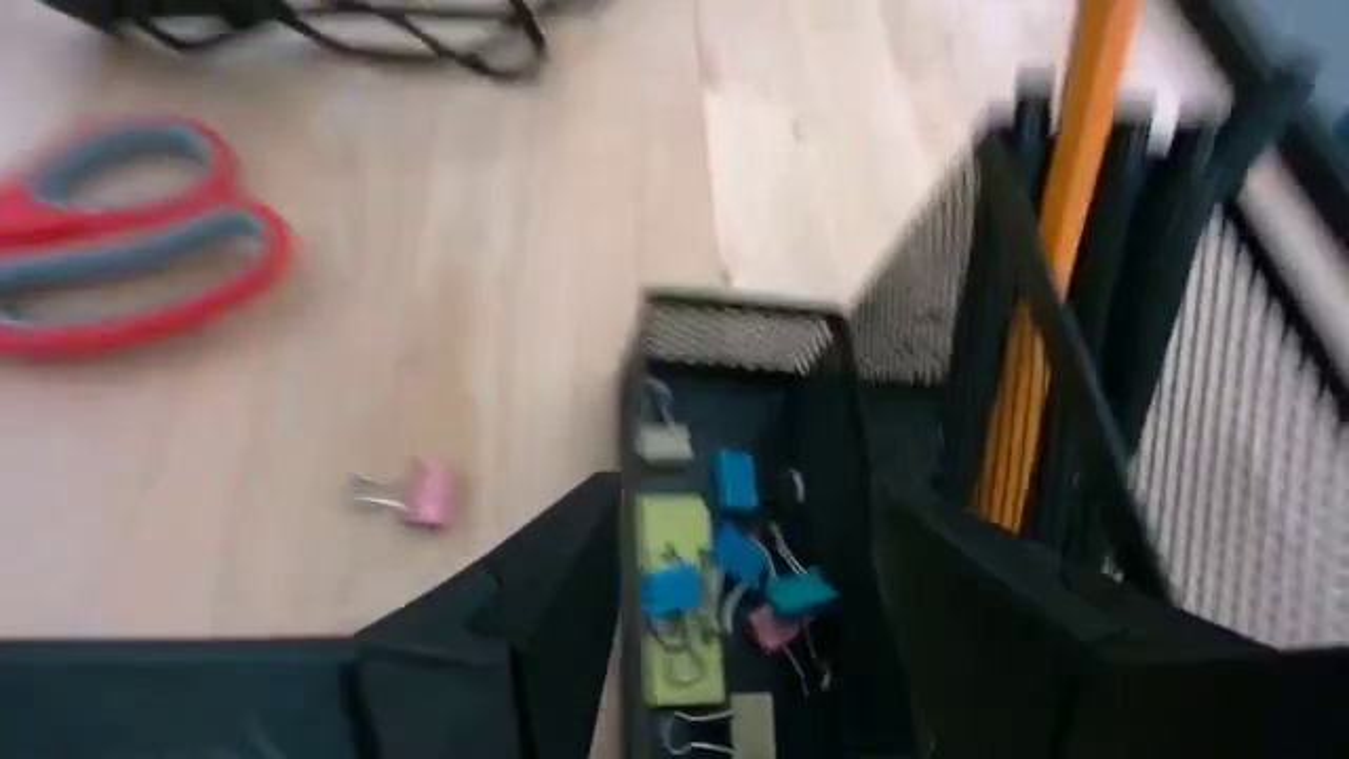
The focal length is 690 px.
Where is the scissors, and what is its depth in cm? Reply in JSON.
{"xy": [72, 245], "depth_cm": 16.5}
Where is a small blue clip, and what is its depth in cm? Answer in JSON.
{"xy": [743, 559], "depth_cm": 17.1}
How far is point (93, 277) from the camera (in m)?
0.17
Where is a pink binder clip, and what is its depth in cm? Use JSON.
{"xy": [418, 496], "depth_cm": 16.5}
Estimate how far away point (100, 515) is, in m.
0.15
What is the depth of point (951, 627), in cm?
8.0
